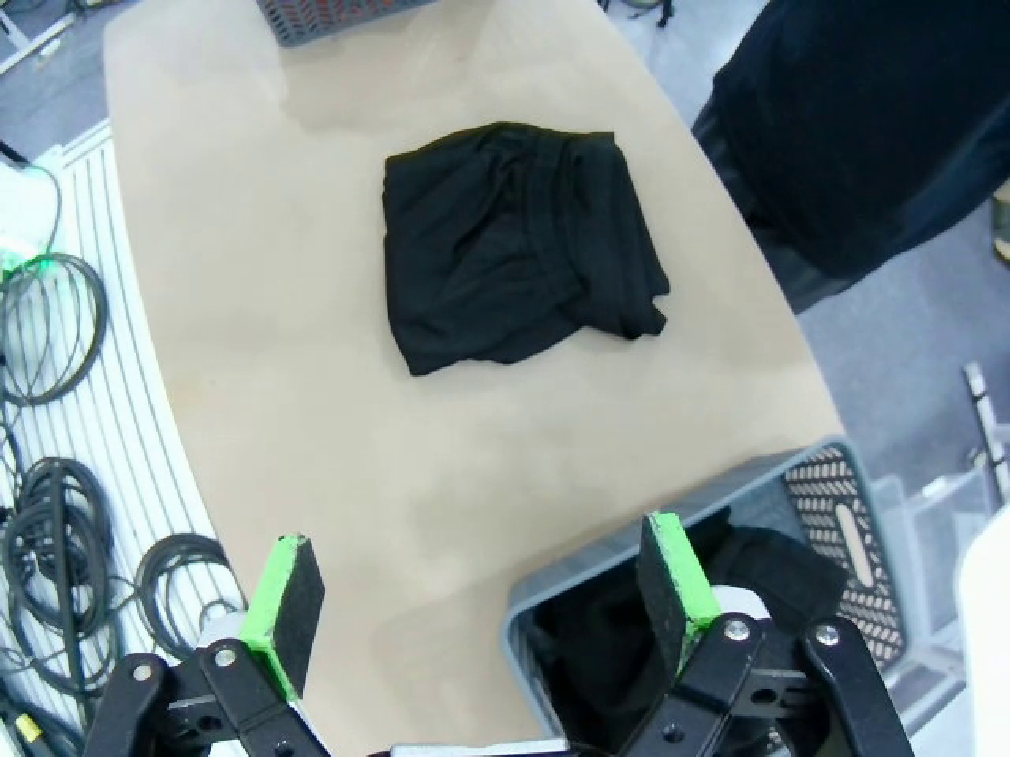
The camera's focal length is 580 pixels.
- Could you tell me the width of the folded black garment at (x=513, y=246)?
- Around 24.2cm
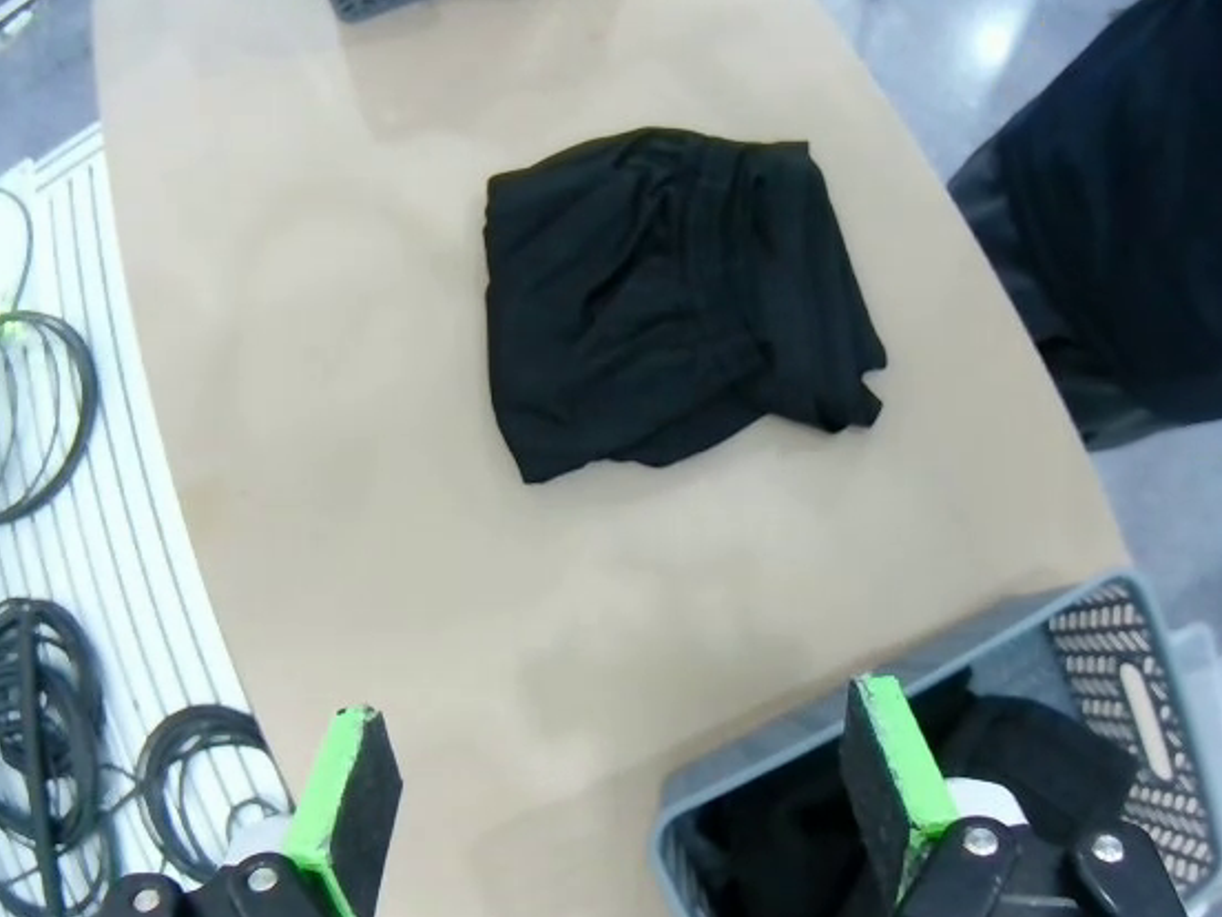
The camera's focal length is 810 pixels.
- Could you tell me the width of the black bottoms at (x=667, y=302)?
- Around 24.2cm
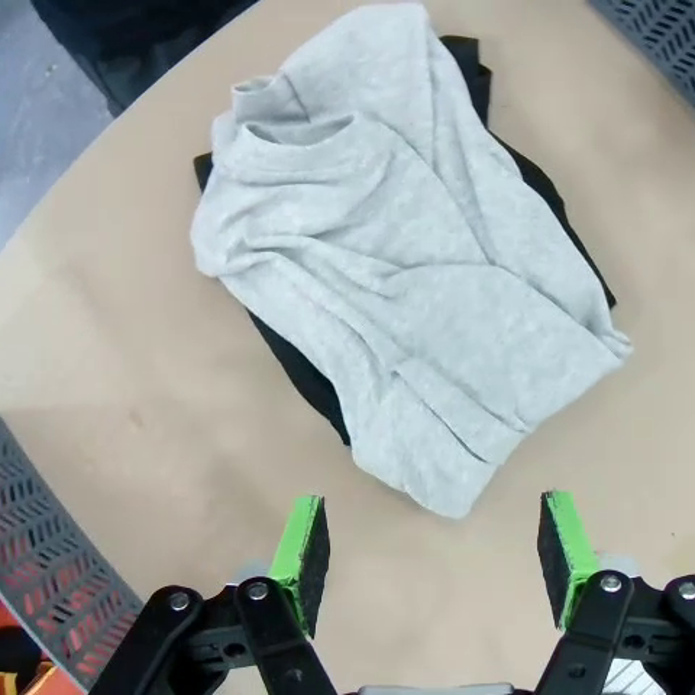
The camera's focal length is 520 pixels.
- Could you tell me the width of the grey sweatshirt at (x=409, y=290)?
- Around 17.6cm
